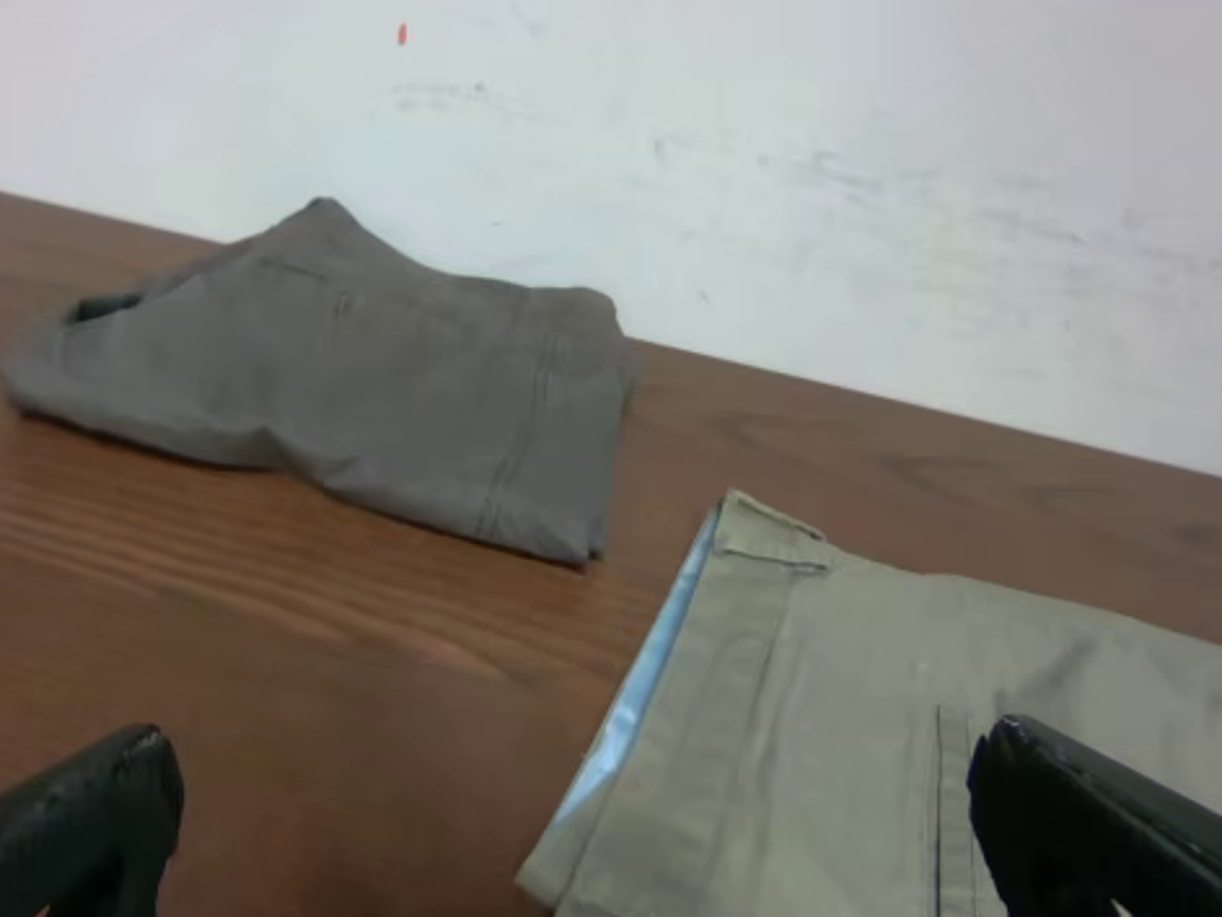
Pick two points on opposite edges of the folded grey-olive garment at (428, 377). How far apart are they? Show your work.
Physical size ≈ 27.2 cm
Edge pixels: (132, 293), (618, 431)
Apparent size = sqrt((618 - 132)^2 + (431 - 293)^2) = 505 px
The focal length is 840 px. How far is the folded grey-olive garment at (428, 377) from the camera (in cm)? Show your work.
Depth = focal length * physical size / apparent size = 840 * 27.2 / 505 = 45.2 cm
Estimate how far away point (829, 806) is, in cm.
29.5
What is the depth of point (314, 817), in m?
0.26
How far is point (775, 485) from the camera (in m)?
0.48
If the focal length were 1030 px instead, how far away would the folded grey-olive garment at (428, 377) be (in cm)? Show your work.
Depth = focal length * physical size / apparent size = 1030 * 27.2 / 505 = 55.5 cm
